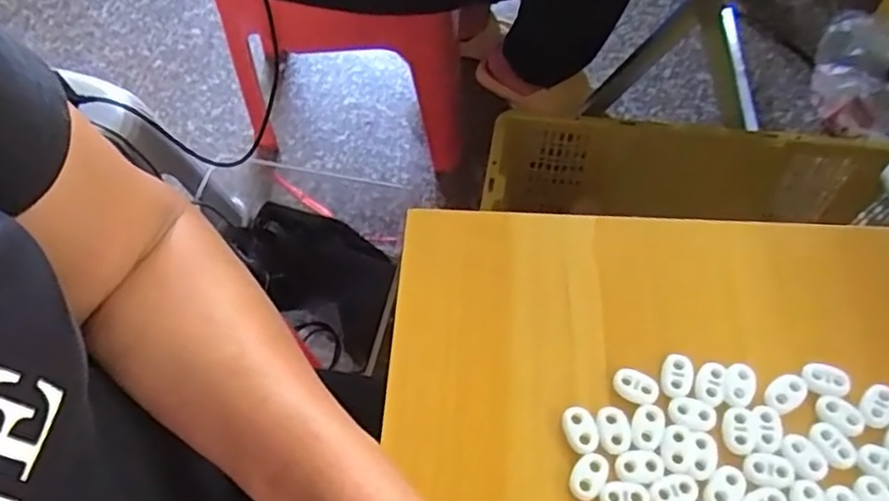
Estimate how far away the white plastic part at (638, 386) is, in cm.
32.8
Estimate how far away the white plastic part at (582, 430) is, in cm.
31.9
